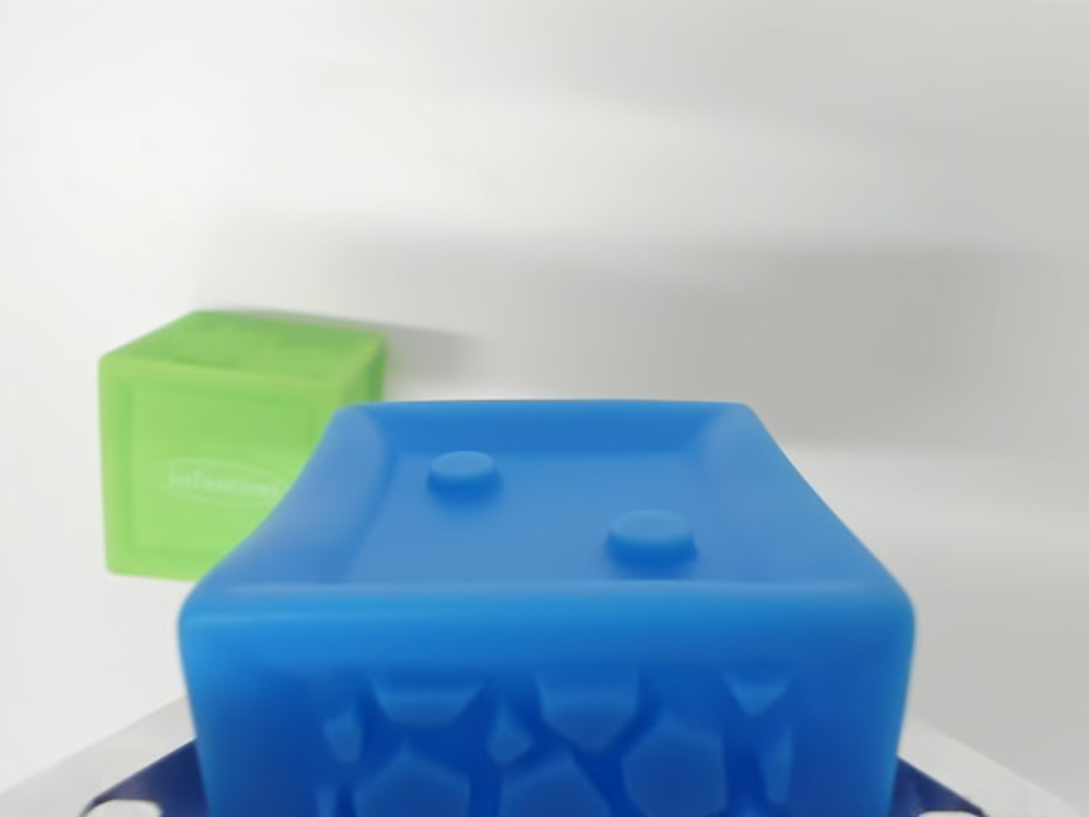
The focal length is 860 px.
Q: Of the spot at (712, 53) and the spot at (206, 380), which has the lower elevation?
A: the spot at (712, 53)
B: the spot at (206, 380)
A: A
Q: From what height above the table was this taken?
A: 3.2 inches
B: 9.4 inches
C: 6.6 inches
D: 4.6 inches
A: B
